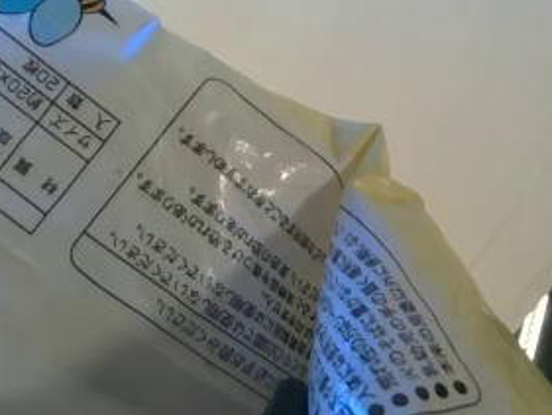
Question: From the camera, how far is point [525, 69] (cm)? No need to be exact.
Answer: 20 centimetres

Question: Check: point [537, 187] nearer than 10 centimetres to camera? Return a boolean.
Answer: False

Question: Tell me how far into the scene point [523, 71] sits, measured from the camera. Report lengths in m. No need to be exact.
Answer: 0.20 metres

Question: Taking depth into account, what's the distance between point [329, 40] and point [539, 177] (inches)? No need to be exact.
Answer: 3 inches

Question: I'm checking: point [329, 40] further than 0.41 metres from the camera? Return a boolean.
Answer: False

